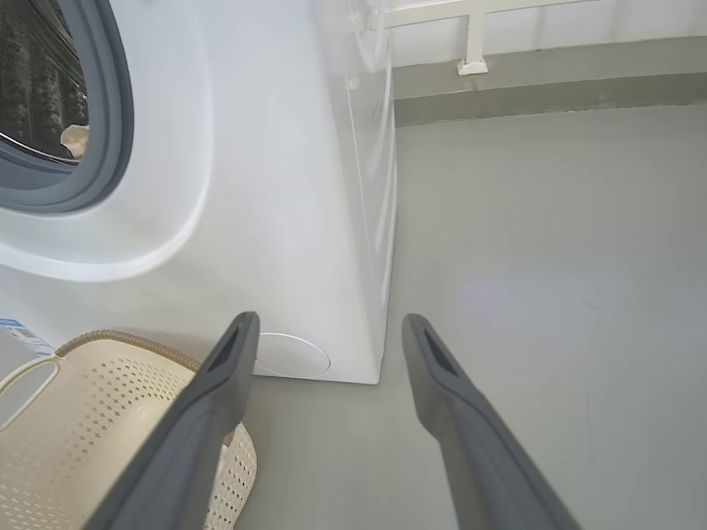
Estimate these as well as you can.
From where the picture was taken, pixel (602,439) is about 39 cm away.
In camera coordinates, pixel (278,412) has a depth of 45 cm.
The camera is separated from pixel (167,65) by 21 cm.
The camera sees pixel (138,242) at a depth of 33 cm.
